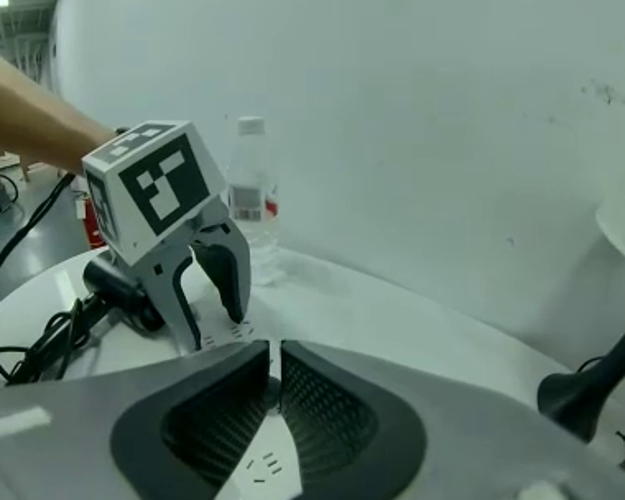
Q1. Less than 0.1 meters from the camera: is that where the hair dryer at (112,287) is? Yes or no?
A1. no

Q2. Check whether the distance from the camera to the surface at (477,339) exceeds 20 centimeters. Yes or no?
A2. yes

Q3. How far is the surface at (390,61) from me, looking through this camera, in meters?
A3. 0.248

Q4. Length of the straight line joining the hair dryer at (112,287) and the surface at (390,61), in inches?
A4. 16.7

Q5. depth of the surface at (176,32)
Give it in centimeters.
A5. 39.1

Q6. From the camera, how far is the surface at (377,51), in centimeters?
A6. 24.9

